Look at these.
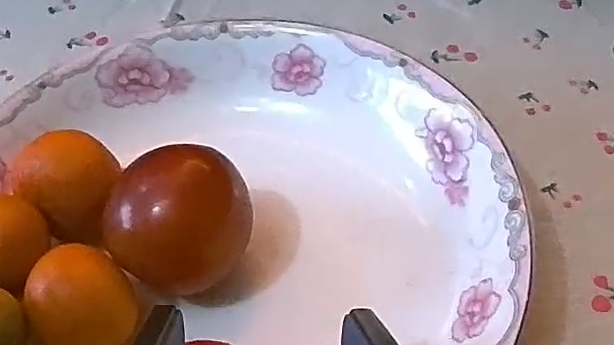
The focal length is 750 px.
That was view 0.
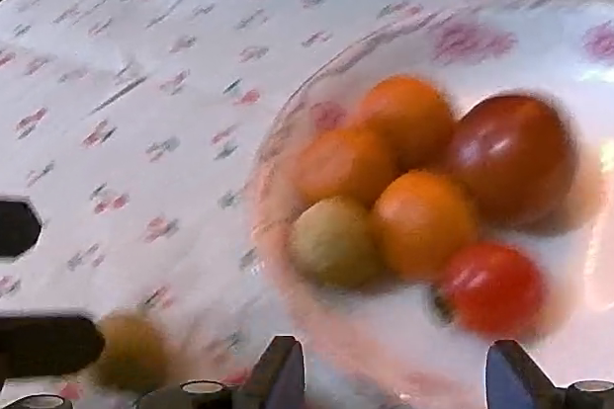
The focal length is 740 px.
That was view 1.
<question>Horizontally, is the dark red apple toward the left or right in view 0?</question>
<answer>Left</answer>
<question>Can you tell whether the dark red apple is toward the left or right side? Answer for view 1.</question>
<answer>Right</answer>
